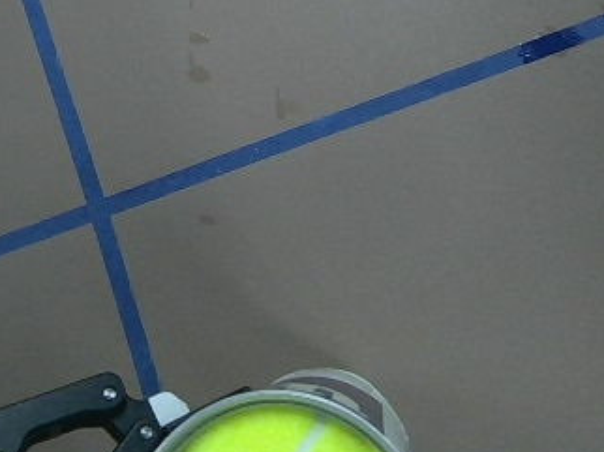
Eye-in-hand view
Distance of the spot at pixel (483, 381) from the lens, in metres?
about 0.422 metres
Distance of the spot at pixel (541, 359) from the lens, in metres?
about 0.422 metres
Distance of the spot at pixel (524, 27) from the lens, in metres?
about 0.439 metres
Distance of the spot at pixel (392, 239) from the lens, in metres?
about 0.433 metres
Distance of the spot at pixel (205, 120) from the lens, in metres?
about 0.445 metres
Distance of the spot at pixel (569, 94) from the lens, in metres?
about 0.434 metres
